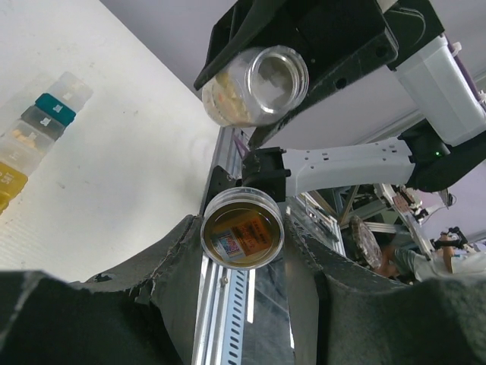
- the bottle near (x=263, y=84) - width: 5 cm
